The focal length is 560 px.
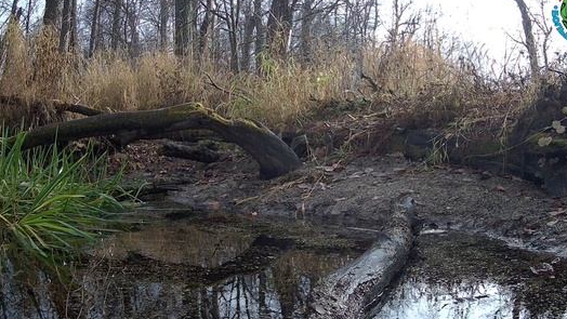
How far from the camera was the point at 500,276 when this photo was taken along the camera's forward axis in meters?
2.77

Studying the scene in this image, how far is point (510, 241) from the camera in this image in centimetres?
351

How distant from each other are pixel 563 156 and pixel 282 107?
10.8 feet

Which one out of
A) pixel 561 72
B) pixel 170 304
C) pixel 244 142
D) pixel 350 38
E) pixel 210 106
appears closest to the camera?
pixel 170 304

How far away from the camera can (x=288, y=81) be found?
271 inches

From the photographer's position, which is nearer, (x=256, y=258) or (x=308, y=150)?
(x=256, y=258)

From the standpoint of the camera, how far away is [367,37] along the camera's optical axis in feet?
24.5

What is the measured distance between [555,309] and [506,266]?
65cm

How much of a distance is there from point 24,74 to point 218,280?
4199 mm

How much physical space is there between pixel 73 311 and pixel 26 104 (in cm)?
421

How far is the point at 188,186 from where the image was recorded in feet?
19.4

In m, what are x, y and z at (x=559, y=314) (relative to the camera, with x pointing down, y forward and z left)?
(0.62, 2.25, -1.11)

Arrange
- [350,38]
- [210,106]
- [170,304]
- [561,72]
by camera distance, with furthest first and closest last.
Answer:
1. [350,38]
2. [210,106]
3. [561,72]
4. [170,304]

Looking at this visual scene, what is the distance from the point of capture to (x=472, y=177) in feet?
15.0

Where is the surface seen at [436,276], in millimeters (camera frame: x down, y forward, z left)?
(587, 2830, -770)

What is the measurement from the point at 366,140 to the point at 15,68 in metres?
3.69

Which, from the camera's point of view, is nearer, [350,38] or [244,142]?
[244,142]

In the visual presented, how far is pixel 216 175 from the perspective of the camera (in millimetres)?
6142

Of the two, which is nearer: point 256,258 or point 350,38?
point 256,258

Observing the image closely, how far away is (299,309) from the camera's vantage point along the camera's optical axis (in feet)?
7.60

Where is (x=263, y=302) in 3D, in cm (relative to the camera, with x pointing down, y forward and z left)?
(62, 245, 9)

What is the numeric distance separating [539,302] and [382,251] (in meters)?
0.79

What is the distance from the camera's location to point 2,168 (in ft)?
11.6
